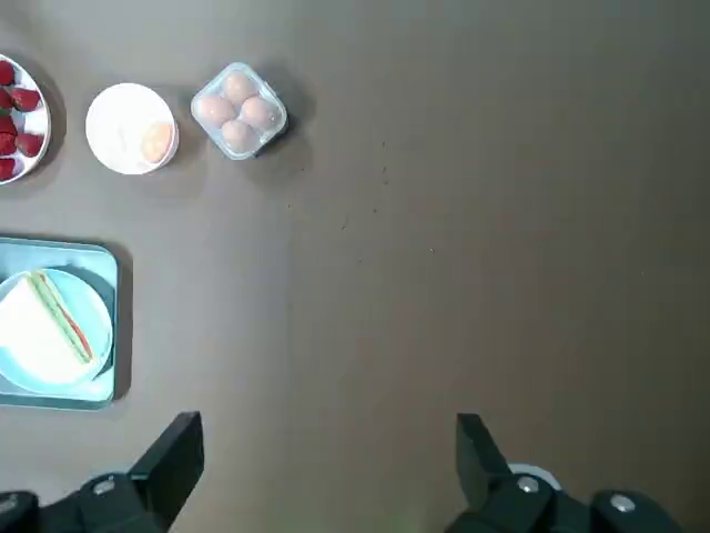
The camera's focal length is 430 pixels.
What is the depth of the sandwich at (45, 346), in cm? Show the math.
Physical size ≈ 15.6 cm
Endpoints: (12, 290), (67, 382)
Size in pixels = sqrt((67 - 12)^2 + (382 - 290)^2) = 107 px
Depth = focal length * physical size / size in pixels = 430 * 15.6 / 107 = 62.7 cm
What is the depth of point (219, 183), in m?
0.619
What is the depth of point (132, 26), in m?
0.596
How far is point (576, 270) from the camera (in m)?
0.635
